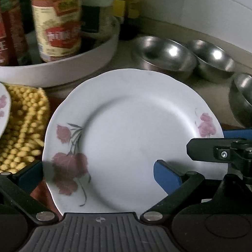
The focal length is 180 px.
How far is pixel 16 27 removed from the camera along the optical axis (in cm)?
19.1

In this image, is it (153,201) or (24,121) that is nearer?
(153,201)

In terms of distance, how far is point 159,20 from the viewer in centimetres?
41.7

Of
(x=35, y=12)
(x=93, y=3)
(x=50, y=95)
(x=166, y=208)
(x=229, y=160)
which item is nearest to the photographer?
(x=166, y=208)

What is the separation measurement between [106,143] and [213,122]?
0.104 meters

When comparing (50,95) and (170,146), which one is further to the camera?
(50,95)

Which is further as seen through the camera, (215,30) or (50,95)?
(215,30)

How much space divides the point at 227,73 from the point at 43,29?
31.4 cm

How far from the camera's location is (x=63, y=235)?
48 millimetres

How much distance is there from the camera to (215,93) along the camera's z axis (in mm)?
320

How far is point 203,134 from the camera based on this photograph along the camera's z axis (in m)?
0.162

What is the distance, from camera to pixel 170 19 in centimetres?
41.0

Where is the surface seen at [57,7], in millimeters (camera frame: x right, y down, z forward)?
(-74, -139, 170)

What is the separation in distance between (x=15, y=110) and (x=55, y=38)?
11.1cm

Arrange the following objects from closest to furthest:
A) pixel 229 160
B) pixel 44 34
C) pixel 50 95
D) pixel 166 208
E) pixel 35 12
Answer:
1. pixel 166 208
2. pixel 229 160
3. pixel 35 12
4. pixel 44 34
5. pixel 50 95

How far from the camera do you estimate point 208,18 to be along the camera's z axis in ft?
1.251

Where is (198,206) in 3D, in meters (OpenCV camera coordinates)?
(0.031, 0.033, 0.066)

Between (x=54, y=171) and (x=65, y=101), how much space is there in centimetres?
6.3

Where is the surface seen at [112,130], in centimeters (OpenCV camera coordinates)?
(-1.2, 0.4, 16.1)

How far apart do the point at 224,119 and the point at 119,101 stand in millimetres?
207

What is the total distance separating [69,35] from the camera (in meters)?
0.210

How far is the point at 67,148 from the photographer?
0.474ft

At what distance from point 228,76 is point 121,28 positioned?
0.253 meters
